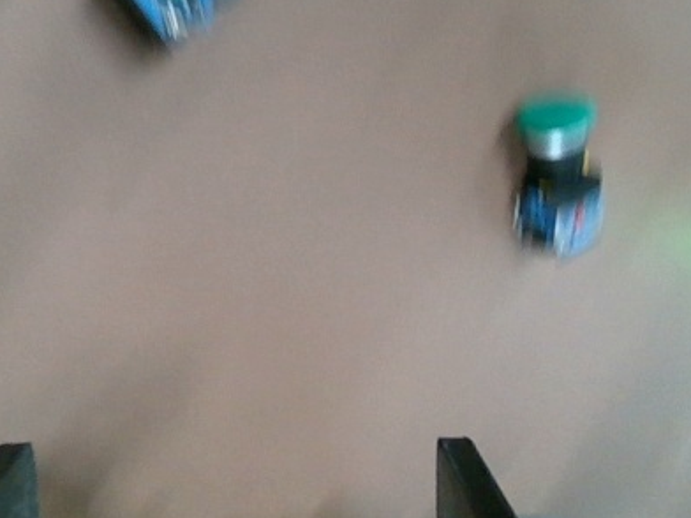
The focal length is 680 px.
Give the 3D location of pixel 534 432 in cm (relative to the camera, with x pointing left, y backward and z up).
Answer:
(-11.7, -44.7, -10.7)

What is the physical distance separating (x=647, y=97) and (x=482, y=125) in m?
0.129

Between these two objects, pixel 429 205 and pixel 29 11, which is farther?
pixel 429 205

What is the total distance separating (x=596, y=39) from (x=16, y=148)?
29.9 centimetres

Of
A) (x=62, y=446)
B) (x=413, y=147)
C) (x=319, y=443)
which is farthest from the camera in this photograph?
(x=319, y=443)

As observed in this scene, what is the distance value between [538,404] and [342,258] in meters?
0.190

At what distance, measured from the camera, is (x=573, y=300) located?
0.428m

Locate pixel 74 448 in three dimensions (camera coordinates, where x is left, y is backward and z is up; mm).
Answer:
(111, -277, -78)

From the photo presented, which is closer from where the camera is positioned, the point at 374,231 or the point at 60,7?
the point at 60,7

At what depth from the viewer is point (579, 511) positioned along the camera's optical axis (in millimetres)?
503

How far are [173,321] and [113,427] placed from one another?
5.1 cm

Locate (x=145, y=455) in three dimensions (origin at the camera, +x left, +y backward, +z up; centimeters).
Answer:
(8.7, -29.6, -8.5)

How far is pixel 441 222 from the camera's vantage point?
34.9cm

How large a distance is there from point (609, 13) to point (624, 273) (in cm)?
16.5

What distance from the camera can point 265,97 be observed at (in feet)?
0.900

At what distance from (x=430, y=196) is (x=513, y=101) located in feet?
0.220

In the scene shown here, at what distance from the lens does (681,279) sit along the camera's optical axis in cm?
48.7

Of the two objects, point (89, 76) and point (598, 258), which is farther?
point (598, 258)

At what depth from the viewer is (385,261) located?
13.25 inches

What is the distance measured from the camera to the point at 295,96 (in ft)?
0.925

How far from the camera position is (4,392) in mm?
253

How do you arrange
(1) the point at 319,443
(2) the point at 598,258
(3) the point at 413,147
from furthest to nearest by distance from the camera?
(2) the point at 598,258 > (1) the point at 319,443 > (3) the point at 413,147

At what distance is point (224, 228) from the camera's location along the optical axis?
0.283m
